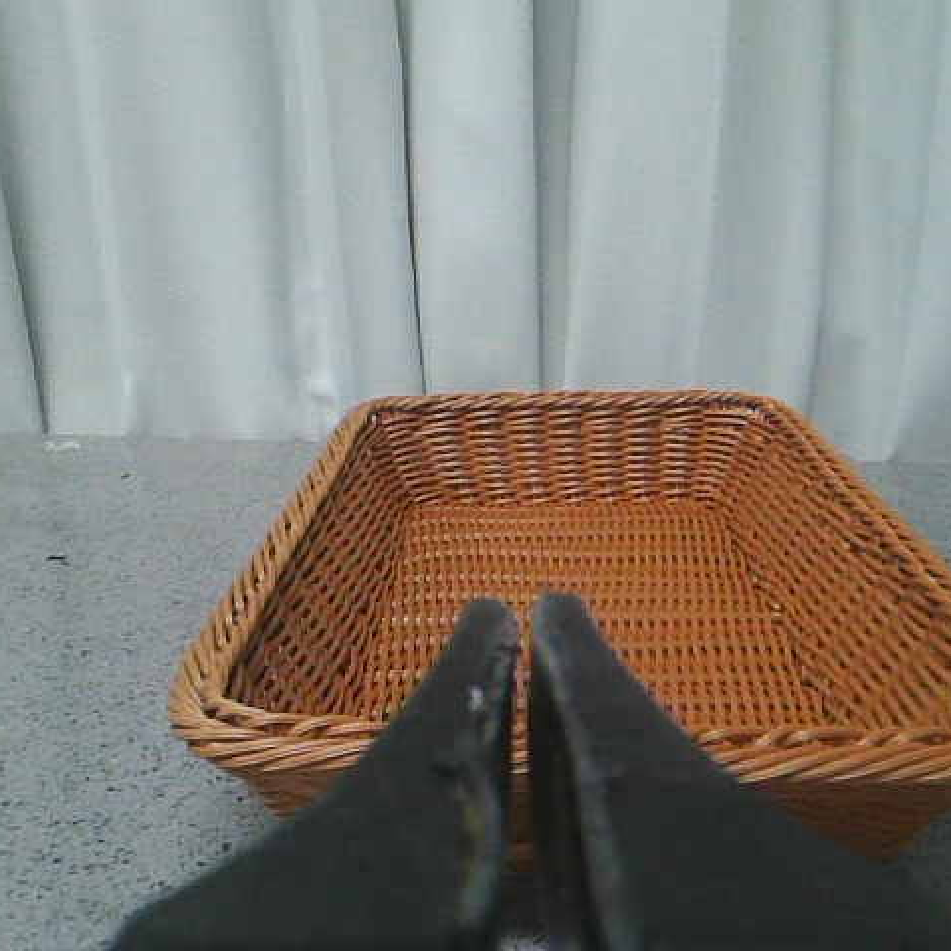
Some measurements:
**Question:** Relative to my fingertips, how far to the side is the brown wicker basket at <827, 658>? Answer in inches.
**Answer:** 4.6 in to the right

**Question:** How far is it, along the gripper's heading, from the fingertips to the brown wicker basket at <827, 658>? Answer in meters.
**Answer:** approx. 0.214 m

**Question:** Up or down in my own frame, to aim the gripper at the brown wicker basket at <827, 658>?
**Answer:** down

